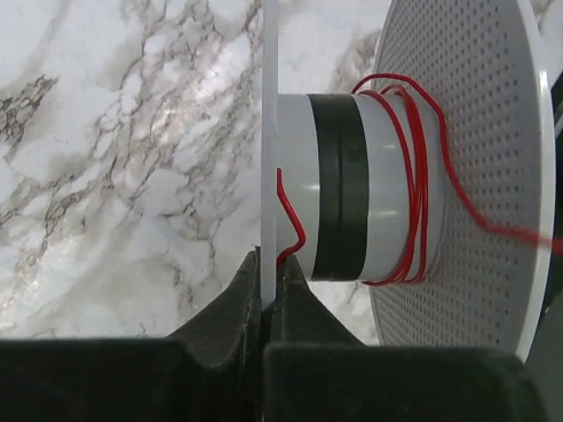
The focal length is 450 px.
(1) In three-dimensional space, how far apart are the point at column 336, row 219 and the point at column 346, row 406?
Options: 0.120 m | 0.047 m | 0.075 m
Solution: 0.120 m
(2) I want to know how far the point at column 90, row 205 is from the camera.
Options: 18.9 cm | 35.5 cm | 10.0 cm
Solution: 35.5 cm
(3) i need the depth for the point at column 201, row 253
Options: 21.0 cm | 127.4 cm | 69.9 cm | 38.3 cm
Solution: 38.3 cm
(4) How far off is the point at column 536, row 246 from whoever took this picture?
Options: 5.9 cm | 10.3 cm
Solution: 10.3 cm
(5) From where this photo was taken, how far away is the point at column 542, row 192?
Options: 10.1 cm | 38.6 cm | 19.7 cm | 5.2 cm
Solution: 10.1 cm
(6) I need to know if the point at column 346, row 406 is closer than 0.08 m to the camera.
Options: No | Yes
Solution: Yes
